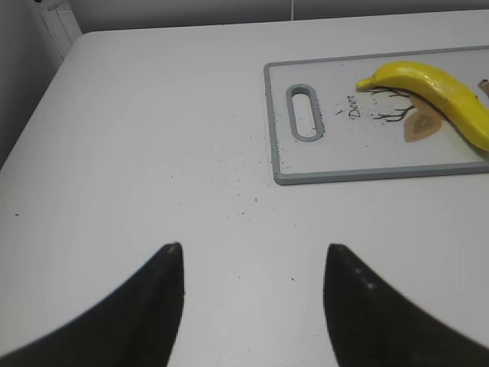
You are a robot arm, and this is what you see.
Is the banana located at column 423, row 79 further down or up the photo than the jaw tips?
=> up
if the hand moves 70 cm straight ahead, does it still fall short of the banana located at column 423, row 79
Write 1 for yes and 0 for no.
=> 0
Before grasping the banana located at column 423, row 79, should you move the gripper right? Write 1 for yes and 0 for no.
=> 1
